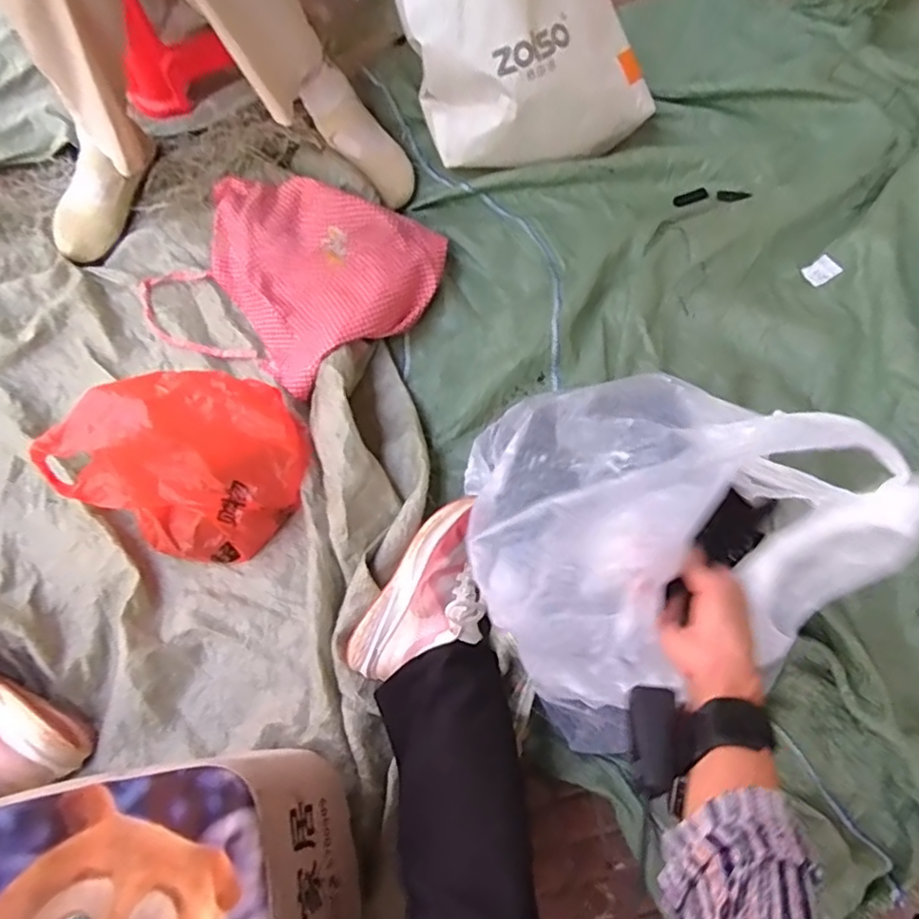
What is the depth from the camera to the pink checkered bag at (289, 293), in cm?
82.6
